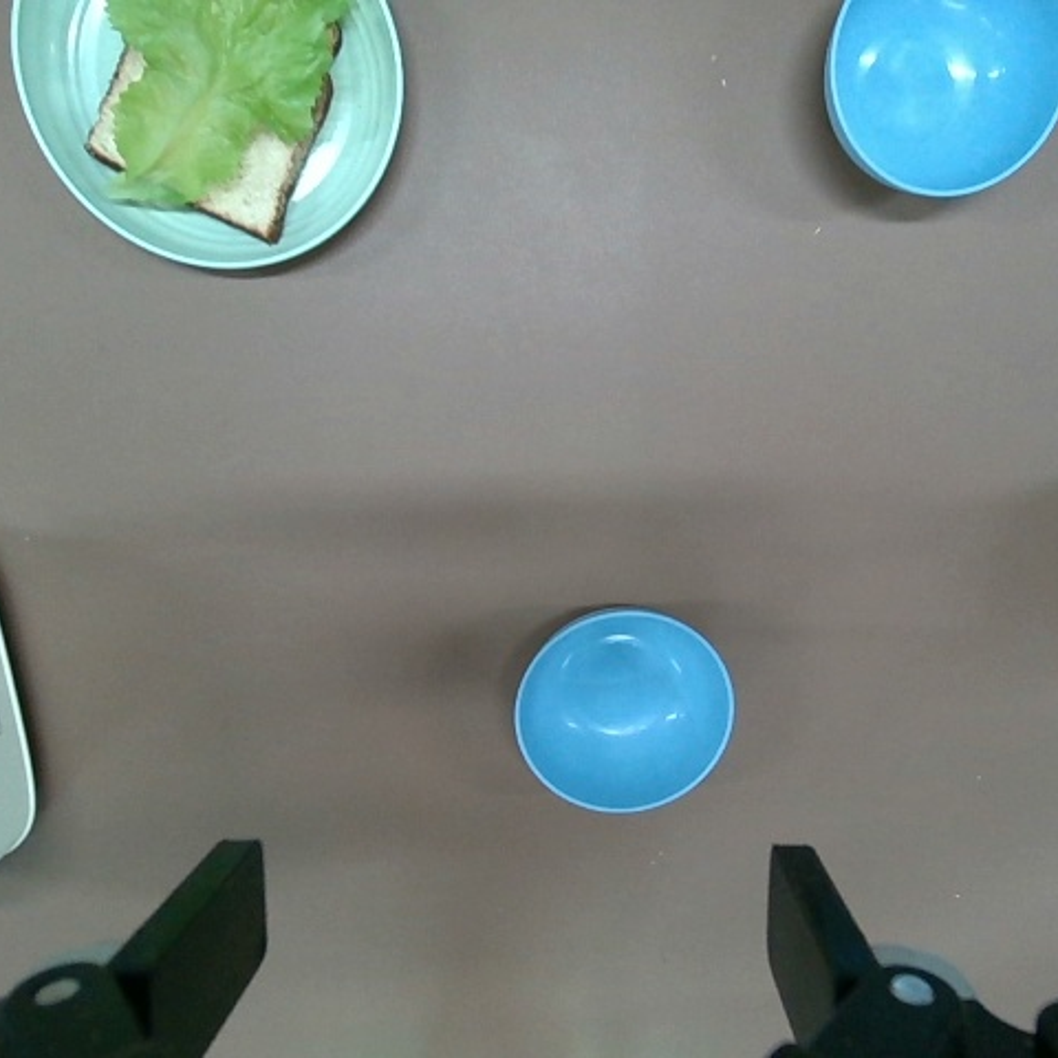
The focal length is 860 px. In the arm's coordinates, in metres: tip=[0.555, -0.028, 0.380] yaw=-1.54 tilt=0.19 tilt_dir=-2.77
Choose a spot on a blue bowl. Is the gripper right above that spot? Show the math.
Blue bowl: at (624, 710)
Where the gripper would land: (518, 479)
Offset right in the image ≈ 0.064 m
Offset up in the image ≈ -0.157 m
Image right, in the arm's axes = (cos(yaw), sin(yaw)) = (cos(-1.54), sin(-1.54)) = (0.031, -1.000)
Image up, in the arm's axes = (-sin(yaw), cos(yaw)) = (1.000, 0.031)
Move = offset right * image right + offset up * image up = 0.064 * (0.031, -1.000) + (-0.157) * (1.000, 0.031) = (-0.155, -0.069) m
Target = tip + move = (0.555, -0.028) + (-0.155, -0.069) = (0.400, -0.097) m
Length of the move = sqrt((-0.155)^2 + (-0.069)^2) = 0.170 m
Lined up (within 0.02 m)? 0.170 >= 0.02, so no
